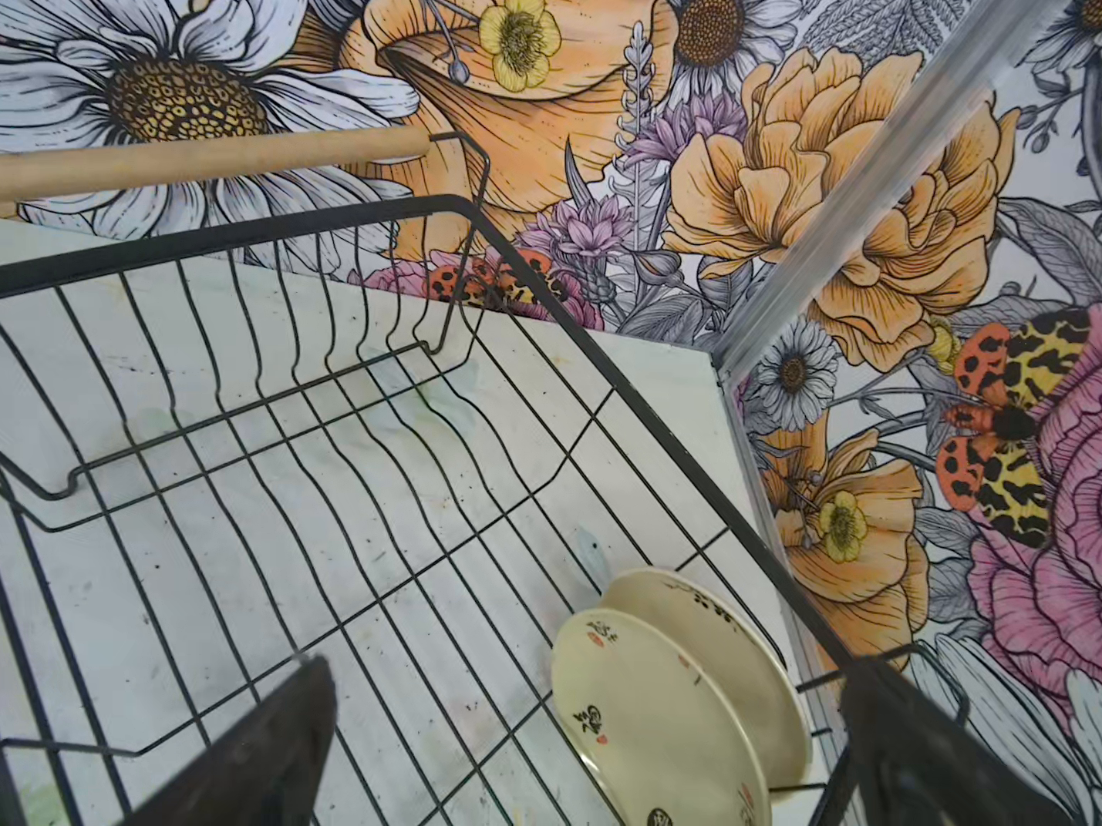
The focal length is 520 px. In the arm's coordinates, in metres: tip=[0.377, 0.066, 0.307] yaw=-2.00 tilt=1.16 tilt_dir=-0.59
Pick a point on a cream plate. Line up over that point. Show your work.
Cream plate: pixel (649, 592)
Where the gripper would land: (419, 788)
Gap right in the image ≈ 0.115 m
Gap up in the image ≈ 0.091 m
Image right, in the arm's axes = (cos(yaw), sin(yaw)) = (cos(-2.00), sin(-2.00)) = (-0.416, -0.909)
Image up, in the arm's axes = (-sin(yaw), cos(yaw)) = (0.909, -0.416)
Move = gap right * image right + gap up * image up = 0.115 * (-0.416, -0.909) + 0.091 * (0.909, -0.416) = (0.035, -0.142) m
Target = tip + move = (0.377, 0.066) + (0.035, -0.142) = (0.412, -0.076) m
Distance to move = sqrt(0.035^2 + (-0.142)^2) = 0.146 m
Lined up before the move (within 0.02 m)? 0.146 >= 0.02, so no
